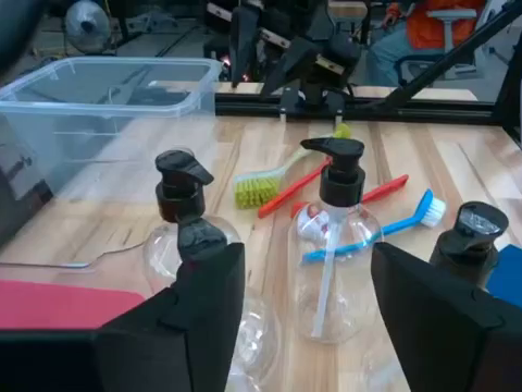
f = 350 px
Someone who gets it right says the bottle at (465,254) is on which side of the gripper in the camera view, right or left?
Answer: right
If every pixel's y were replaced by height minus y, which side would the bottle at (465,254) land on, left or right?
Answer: right
